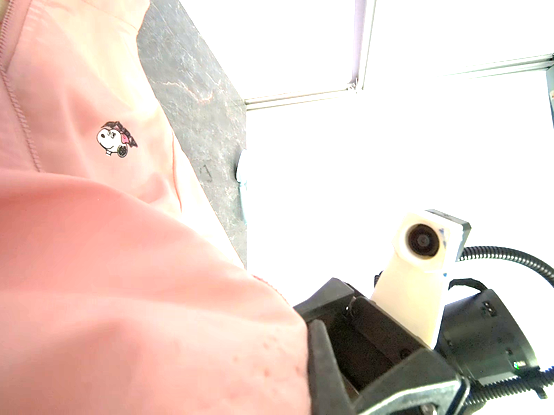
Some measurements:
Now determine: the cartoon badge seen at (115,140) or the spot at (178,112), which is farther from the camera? the spot at (178,112)
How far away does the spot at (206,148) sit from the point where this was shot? 533 millimeters
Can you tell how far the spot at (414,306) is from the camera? 125 millimeters
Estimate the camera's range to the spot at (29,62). 207 millimeters
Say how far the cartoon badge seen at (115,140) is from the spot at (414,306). 334 millimeters
